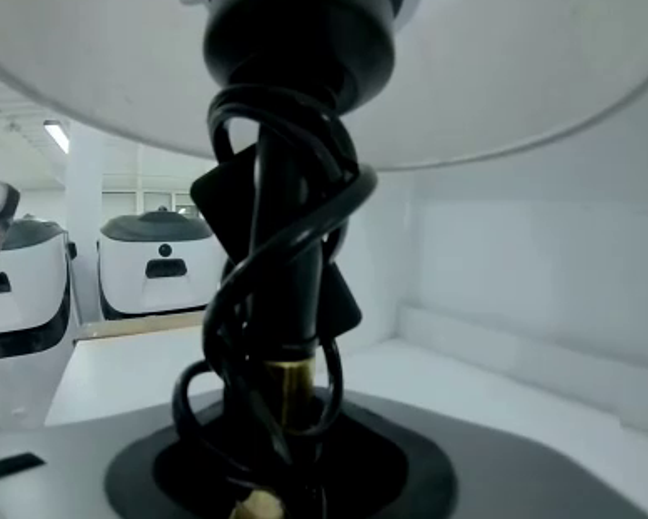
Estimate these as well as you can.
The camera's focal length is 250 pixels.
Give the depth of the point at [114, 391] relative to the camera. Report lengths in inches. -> Approximately 9.9 inches.
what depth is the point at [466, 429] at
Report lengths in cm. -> Approximately 23.1 centimetres.
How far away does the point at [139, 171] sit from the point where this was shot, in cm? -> Approximately 369.4 centimetres.
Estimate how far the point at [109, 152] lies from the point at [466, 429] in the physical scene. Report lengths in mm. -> Approximately 5383 millimetres.
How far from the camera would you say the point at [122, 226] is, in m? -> Approximately 0.834 metres.
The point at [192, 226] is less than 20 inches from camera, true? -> No.
